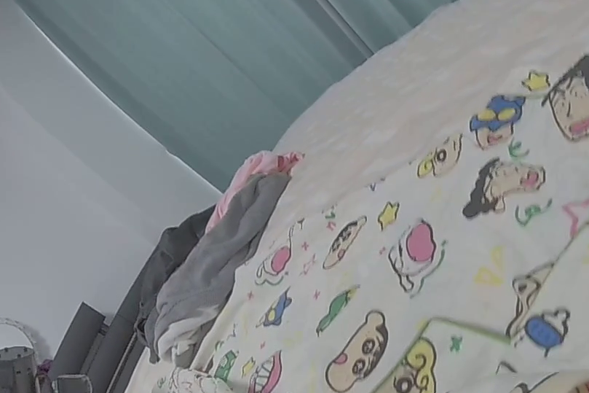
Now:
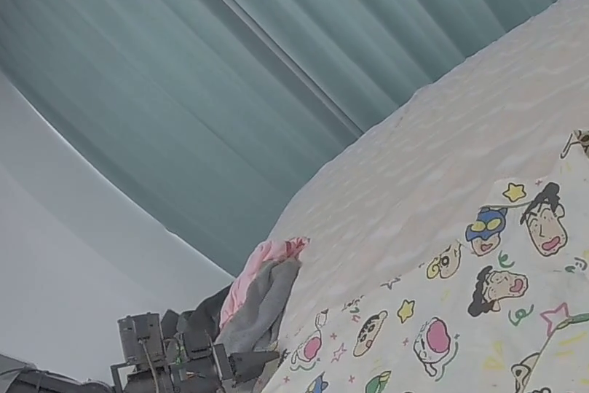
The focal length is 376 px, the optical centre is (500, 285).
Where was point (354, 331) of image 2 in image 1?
[327, 240]
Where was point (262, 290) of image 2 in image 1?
[245, 203]
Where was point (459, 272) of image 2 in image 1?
[456, 168]
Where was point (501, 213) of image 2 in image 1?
[517, 103]
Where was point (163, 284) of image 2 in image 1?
[162, 207]
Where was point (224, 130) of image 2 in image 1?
[231, 48]
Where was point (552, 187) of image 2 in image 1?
[588, 59]
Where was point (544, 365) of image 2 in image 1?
[563, 277]
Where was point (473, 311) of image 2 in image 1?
[469, 212]
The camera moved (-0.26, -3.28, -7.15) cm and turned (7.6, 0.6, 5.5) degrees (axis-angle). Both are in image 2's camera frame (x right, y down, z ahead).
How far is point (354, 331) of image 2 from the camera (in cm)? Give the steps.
Same point in image 1: (327, 240)
Lens distortion: too large to triangulate
Depth by eye ≈ 40.6 cm
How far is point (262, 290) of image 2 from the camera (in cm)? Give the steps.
Same point in image 1: (245, 203)
Lens distortion: too large to triangulate
Depth by eye ≈ 66.5 cm
